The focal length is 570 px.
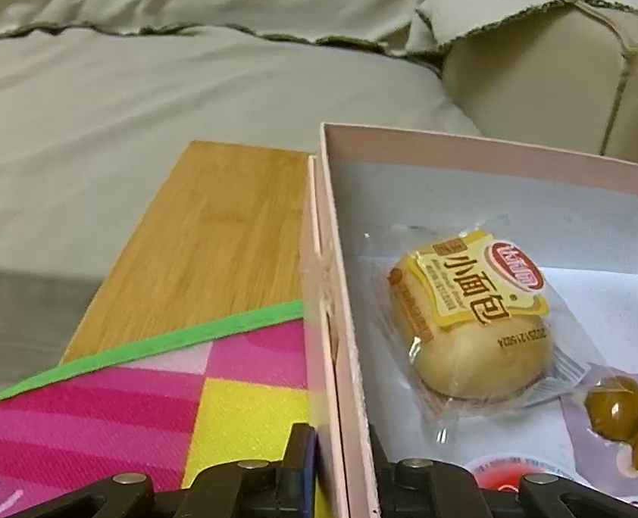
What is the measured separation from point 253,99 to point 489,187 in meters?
0.430

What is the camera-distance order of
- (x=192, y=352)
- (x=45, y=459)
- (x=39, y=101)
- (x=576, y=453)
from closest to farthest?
(x=45, y=459)
(x=576, y=453)
(x=192, y=352)
(x=39, y=101)

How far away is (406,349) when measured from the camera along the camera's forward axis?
205 mm

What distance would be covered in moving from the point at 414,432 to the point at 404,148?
4.36 inches

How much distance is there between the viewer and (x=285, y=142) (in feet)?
1.773

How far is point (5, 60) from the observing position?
2.301ft

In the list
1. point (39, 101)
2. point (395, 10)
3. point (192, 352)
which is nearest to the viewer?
point (192, 352)

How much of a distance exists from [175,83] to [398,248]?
485mm

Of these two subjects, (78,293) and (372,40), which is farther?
(372,40)

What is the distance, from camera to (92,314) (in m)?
0.233

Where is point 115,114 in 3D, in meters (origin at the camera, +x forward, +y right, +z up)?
(0.556, -0.213, 0.154)

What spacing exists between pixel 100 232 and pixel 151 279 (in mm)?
196

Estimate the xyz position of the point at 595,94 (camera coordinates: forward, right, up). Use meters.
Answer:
(0.369, 0.200, 0.124)

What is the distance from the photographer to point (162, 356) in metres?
0.209

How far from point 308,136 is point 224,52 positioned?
0.270 metres

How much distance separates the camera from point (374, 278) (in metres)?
0.232

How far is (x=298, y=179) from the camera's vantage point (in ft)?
1.155

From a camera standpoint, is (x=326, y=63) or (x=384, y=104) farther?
(x=326, y=63)

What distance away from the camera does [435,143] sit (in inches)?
8.81

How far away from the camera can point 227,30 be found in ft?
2.660

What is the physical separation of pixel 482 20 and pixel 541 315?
466mm

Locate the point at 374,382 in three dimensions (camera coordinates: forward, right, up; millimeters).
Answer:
(200, 20, -44)

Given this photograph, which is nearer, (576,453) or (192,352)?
(576,453)
